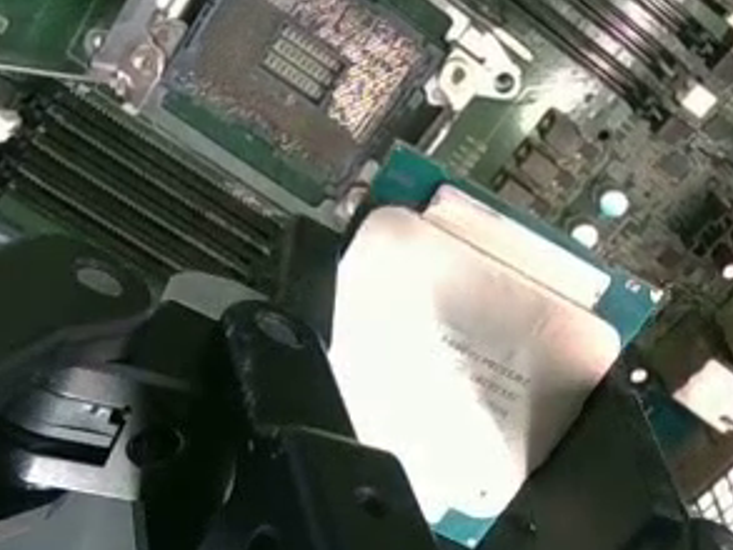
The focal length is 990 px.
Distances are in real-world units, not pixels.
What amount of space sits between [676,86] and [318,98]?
9.5 centimetres

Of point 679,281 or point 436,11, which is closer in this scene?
point 436,11

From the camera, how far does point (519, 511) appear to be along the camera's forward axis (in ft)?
0.499

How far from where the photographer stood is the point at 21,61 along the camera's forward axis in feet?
0.920

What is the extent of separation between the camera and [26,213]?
300 millimetres

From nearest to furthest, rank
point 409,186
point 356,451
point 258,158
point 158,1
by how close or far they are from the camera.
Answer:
1. point 356,451
2. point 409,186
3. point 158,1
4. point 258,158

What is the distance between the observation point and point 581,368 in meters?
0.143

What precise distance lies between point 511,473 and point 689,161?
16.4cm

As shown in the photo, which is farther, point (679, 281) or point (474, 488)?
point (679, 281)

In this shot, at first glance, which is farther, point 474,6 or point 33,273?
point 474,6

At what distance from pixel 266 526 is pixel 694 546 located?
55mm

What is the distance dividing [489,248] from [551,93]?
15.2cm

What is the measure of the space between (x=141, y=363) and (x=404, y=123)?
188mm

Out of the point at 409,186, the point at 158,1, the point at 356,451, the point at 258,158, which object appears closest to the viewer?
the point at 356,451

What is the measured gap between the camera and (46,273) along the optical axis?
102mm

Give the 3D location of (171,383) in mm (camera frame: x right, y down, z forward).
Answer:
(-21, 12, 105)

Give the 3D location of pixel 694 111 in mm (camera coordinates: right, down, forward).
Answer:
(85, -42, 259)

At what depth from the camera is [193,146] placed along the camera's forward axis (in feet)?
0.947

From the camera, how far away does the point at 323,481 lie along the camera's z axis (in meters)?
0.084

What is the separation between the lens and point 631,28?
0.880 feet

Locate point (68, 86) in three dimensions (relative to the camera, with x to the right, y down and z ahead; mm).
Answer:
(-83, -52, 284)

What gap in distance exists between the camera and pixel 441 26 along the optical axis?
271 millimetres

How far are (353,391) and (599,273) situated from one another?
0.039 meters
